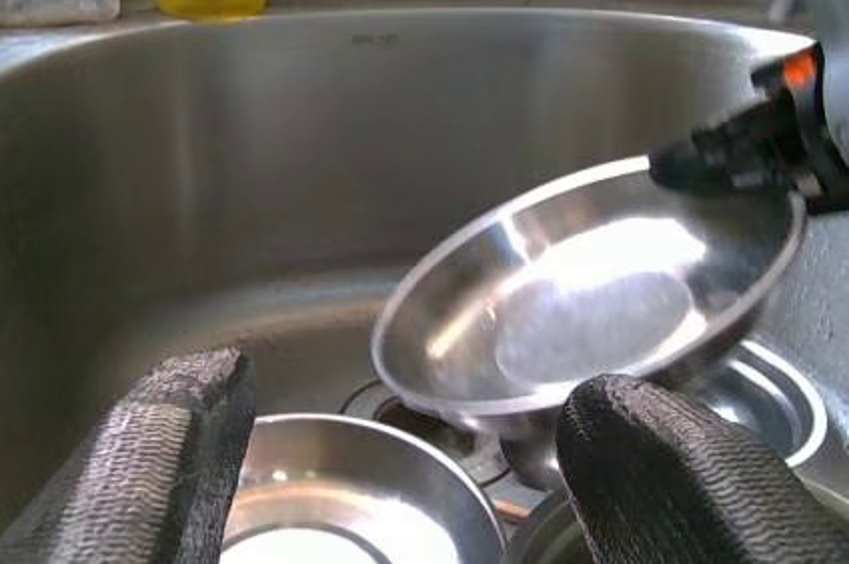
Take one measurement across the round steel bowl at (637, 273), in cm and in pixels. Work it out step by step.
Actual size ≈ 17.7 cm
Edges: (379, 369), (803, 212)
Size in the image = √((803 - 379)² + (369 - 212)²) = 452 px
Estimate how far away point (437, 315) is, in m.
0.41
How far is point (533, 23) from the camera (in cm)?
50.2
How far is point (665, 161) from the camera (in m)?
0.34
